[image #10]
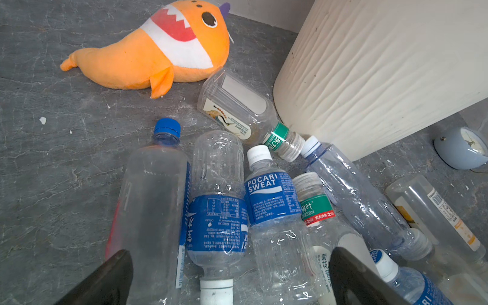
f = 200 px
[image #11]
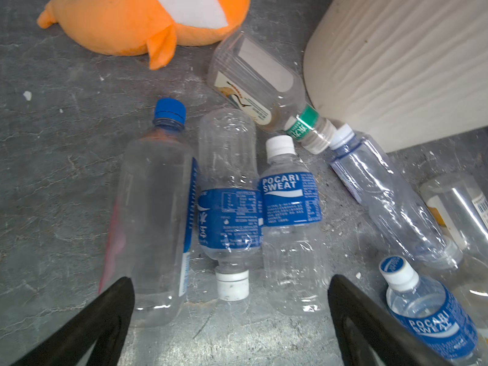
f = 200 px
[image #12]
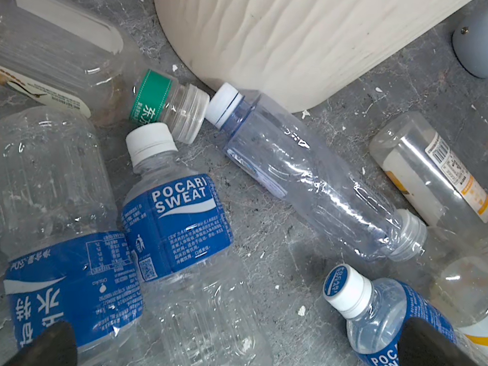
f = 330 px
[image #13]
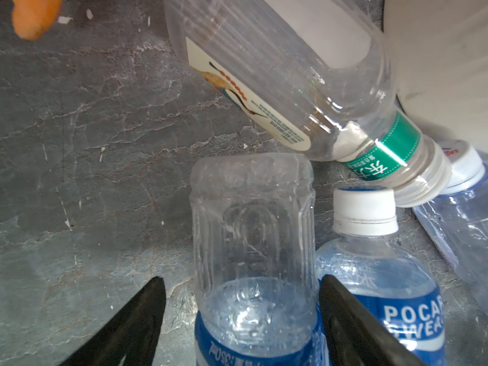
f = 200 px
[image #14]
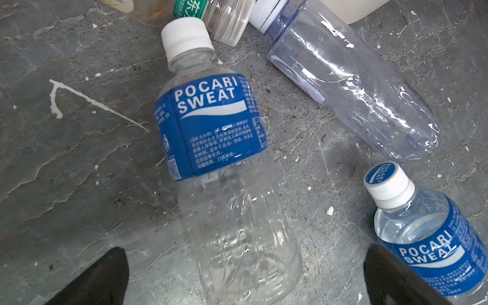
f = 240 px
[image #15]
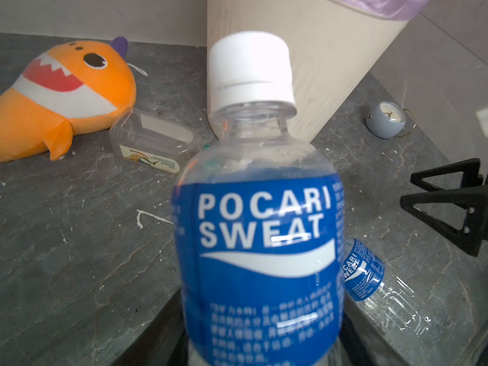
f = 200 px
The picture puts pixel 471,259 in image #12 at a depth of 28.7 centimetres.
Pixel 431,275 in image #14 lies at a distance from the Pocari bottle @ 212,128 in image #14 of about 18.8 centimetres.
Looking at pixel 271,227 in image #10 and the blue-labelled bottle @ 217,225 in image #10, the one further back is pixel 271,227 in image #10.
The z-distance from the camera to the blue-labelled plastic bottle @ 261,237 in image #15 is 5.1 centimetres.
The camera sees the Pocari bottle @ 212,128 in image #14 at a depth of 12.8 centimetres.
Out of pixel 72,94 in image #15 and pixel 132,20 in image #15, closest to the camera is pixel 72,94 in image #15.
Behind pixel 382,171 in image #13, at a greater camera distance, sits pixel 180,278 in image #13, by 2.5 centimetres.
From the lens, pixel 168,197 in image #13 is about 13.1 centimetres away.
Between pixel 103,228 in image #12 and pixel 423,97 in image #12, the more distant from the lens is pixel 423,97 in image #12.
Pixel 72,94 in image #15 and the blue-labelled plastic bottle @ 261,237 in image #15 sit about 31.1 centimetres from each other.
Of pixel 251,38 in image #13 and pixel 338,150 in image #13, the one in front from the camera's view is pixel 251,38 in image #13.
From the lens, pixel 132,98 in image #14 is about 17.5 centimetres away.
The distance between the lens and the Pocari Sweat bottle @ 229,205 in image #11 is 17.6 centimetres.
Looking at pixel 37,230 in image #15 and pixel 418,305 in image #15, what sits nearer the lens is pixel 37,230 in image #15.
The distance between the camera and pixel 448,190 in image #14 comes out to 26.7 centimetres.
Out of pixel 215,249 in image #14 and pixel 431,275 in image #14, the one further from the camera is pixel 431,275 in image #14.
